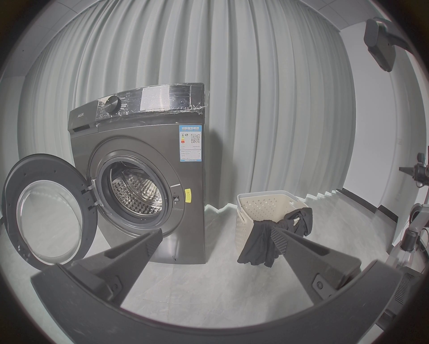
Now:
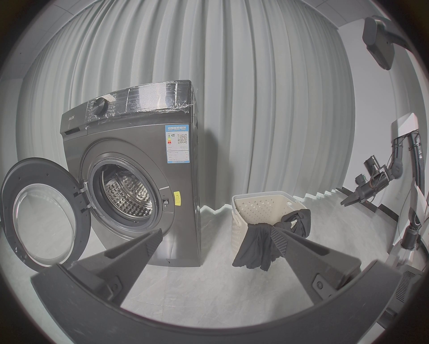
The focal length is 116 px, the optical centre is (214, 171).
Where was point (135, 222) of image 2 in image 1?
[142, 219]
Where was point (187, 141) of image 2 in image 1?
[200, 141]
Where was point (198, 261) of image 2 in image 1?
[204, 259]
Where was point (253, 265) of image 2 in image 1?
[257, 261]
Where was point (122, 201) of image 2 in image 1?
[128, 200]
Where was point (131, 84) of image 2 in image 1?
[137, 84]
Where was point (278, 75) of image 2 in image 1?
[282, 78]
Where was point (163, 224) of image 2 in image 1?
[172, 221]
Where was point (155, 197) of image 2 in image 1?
[166, 194]
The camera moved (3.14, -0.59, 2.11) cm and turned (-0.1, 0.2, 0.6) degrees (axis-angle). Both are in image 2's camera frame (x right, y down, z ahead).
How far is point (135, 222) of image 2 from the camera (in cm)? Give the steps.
Same point in image 1: (142, 219)
Lens distortion: too large to triangulate
Depth by eye: about 45.6 cm
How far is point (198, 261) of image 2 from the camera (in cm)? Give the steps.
Same point in image 1: (204, 259)
Lens distortion: too large to triangulate
Depth by eye: about 51.5 cm
